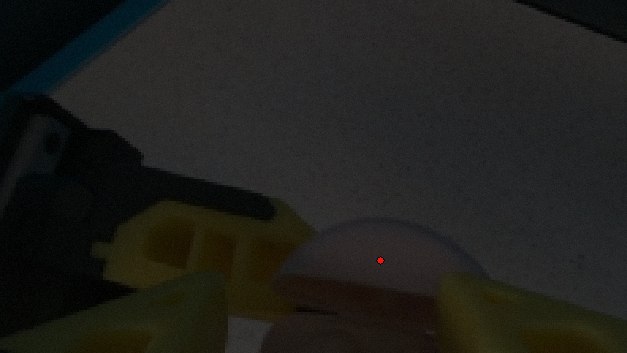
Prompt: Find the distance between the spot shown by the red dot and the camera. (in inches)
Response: 3.7 inches

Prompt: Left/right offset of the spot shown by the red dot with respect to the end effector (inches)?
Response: right by 0.4 inches

